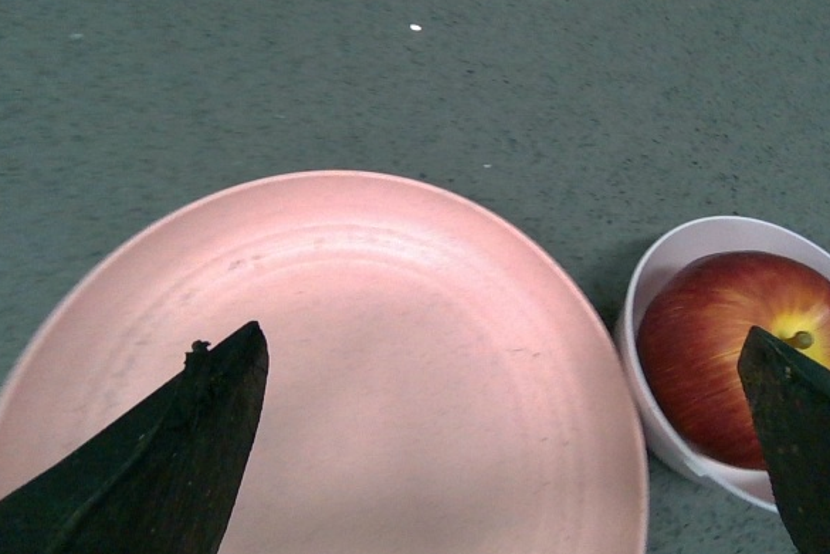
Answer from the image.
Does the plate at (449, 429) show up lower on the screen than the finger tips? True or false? true
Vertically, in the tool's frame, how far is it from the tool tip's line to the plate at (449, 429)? down by 0.106 m
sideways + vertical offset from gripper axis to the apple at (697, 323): right by 0.079 m; down by 0.057 m
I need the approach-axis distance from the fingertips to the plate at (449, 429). 0.075 m
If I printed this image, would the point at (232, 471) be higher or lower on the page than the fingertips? lower
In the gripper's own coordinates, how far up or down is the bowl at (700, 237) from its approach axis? down by 0.053 m
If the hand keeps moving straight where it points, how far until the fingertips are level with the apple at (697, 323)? 0.079 m
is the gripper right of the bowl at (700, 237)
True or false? false
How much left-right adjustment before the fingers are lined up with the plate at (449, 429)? left by 0.009 m
